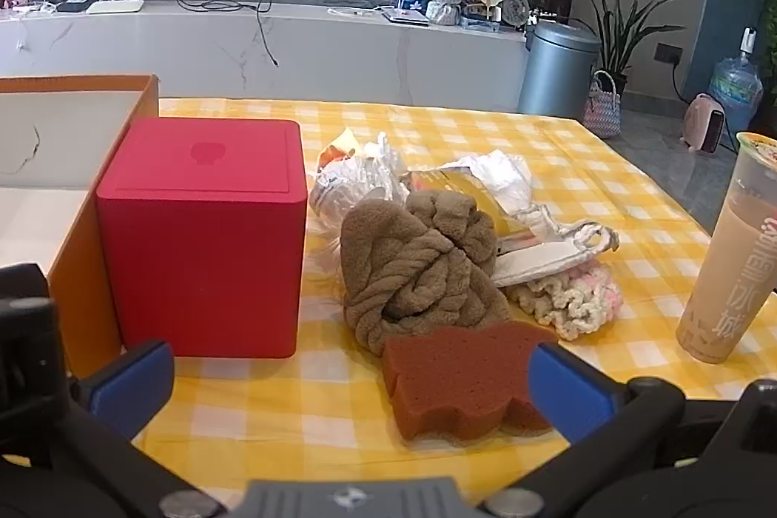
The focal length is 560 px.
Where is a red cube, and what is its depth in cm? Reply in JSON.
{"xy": [203, 204], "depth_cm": 26.7}
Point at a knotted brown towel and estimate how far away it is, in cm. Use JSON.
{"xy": [413, 281], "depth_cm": 34.1}
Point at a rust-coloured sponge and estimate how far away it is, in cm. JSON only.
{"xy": [454, 381], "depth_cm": 29.0}
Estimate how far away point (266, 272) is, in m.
0.29
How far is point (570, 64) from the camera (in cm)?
161.2
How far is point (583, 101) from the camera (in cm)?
169.9
